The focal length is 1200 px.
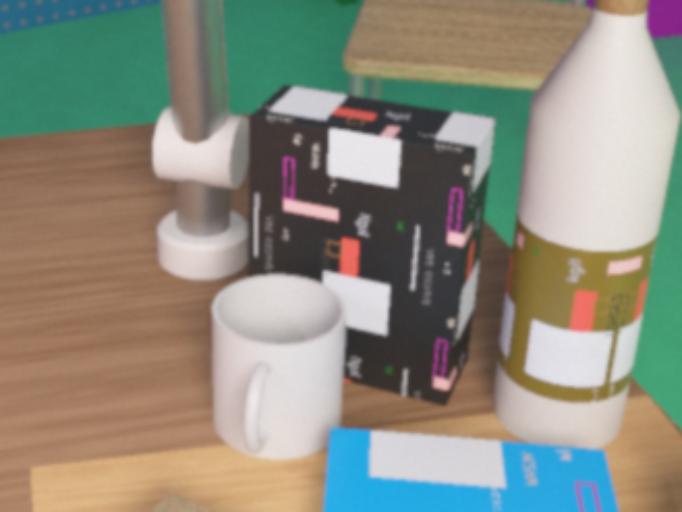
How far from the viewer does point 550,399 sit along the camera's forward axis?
81.8cm

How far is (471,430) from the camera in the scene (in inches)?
33.48

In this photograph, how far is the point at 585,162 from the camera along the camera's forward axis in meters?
0.73

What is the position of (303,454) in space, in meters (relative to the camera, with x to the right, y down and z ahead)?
(-0.026, 0.133, 0.814)

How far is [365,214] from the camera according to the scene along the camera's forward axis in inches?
32.28

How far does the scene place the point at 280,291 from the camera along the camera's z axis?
84.6cm

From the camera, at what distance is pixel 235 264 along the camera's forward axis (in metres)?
1.01

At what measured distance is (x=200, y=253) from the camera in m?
0.99

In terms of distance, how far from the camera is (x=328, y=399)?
806 millimetres

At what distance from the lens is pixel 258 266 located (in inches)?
34.24
